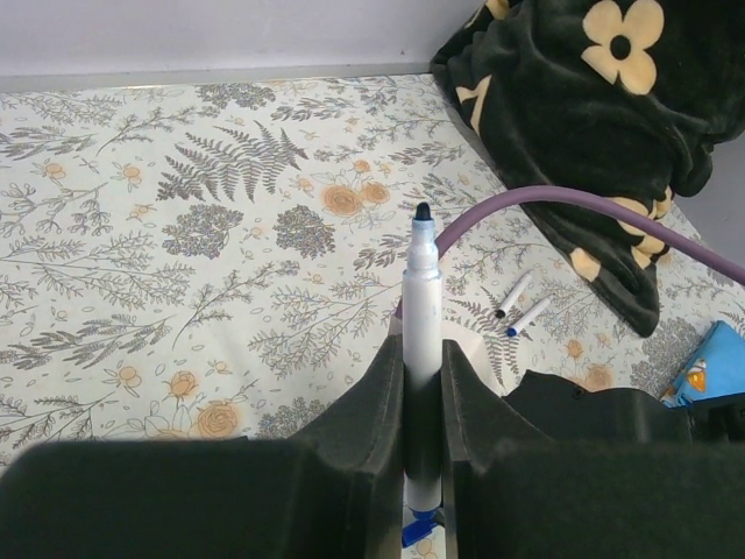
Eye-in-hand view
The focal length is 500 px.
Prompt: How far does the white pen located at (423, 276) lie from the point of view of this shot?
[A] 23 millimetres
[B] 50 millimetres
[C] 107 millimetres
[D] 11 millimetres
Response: C

